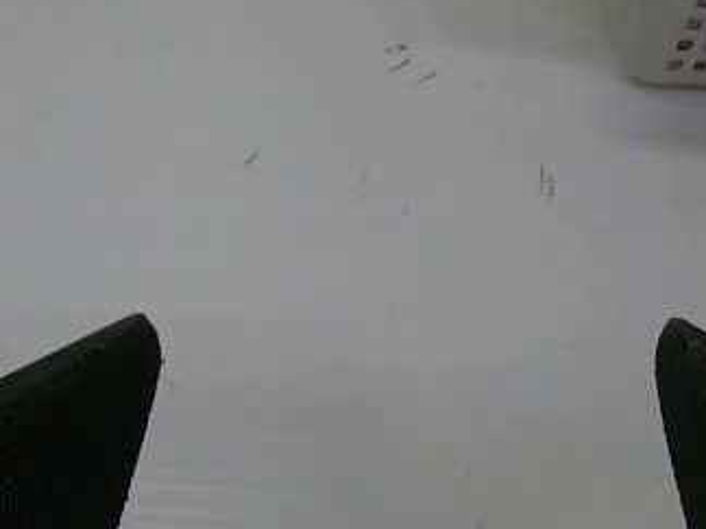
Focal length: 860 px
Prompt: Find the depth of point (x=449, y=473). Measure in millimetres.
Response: Close to 268 mm.

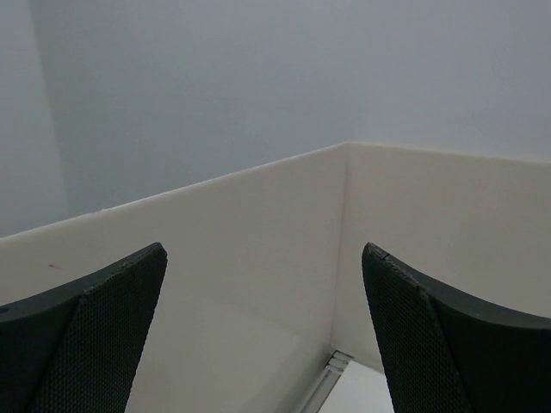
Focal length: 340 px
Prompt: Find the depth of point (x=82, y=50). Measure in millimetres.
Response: Close to 1071 mm.

